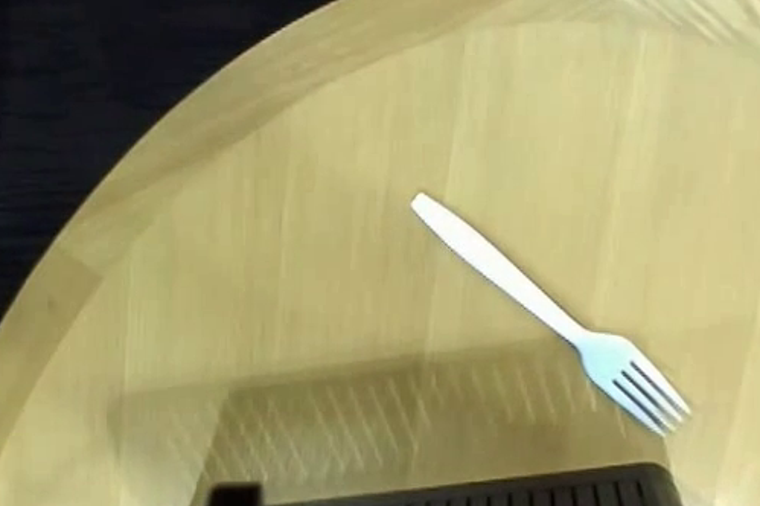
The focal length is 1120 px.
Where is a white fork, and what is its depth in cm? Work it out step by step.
Location: (623, 375)
Edge pixels: (453, 212), (677, 425)
Size in pixels = √((677 - 453)² + (425 - 212)²) = 309 px
True size ≈ 15.4 cm
Depth = focal length · true size / size in pixels = 1120 · 15.4 / 309 = 55.8 cm
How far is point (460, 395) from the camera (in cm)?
55.6
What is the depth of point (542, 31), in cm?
49.3
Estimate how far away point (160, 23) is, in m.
0.993
